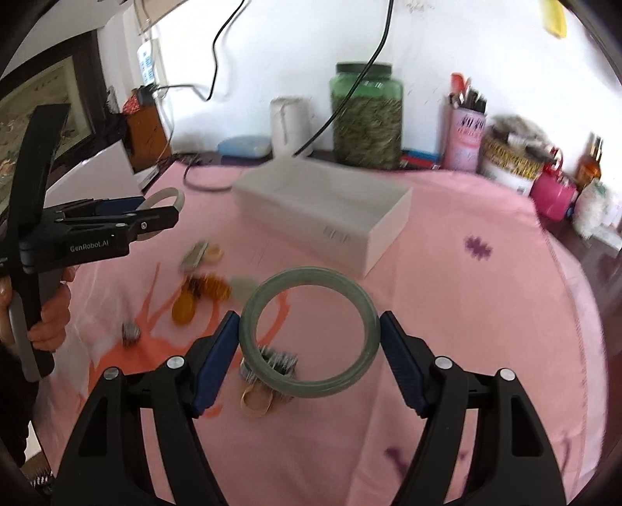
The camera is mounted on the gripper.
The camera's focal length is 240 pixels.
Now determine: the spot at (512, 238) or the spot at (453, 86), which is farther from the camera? the spot at (453, 86)
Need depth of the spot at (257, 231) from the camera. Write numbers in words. twenty-seven centimetres
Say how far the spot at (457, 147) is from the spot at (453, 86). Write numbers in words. eleven centimetres
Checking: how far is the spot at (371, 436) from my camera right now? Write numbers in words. eleven centimetres
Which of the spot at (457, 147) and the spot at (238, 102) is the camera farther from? the spot at (238, 102)
